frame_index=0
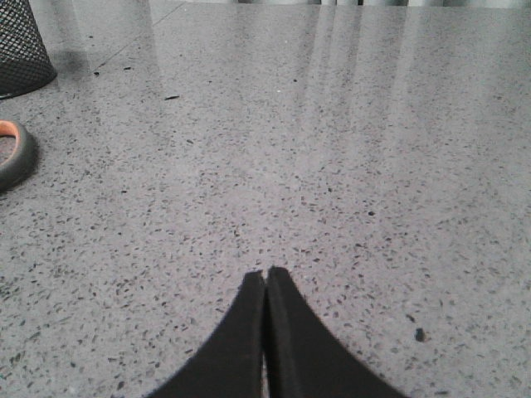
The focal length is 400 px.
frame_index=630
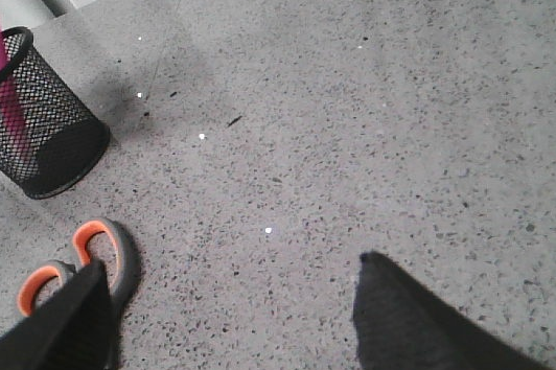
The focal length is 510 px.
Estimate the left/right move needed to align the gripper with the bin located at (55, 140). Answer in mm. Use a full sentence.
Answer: The sideways correction needed to align the end effector with the bin located at (55, 140) is 128 mm left.
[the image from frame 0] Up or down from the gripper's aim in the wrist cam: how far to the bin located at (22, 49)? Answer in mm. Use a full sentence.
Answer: Viewed through the wrist-mounted camera, the bin located at (22, 49) is displaced vertically from the gripper's boresight by 62 mm up.
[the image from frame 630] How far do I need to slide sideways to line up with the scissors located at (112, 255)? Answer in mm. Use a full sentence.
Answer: In the left-right direction, the scissors located at (112, 255) are displaced from the claw by 73 mm left.
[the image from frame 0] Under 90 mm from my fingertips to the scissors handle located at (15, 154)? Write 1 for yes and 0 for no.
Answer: 0
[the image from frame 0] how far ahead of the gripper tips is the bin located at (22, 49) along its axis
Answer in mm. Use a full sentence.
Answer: Only counting the approach direction, the bin located at (22, 49) is forward of the fingertip plane by 243 mm.
